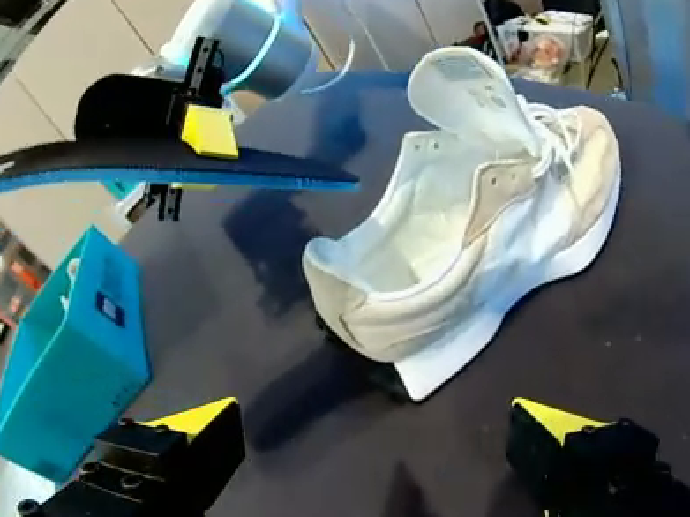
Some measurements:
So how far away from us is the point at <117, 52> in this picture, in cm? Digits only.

162.4

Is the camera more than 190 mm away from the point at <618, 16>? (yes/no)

yes

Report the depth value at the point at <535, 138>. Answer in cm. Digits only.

19.2

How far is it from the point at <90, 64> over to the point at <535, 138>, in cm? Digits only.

240.4

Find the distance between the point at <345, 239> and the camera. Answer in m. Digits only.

0.245

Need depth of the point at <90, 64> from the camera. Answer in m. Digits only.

1.599

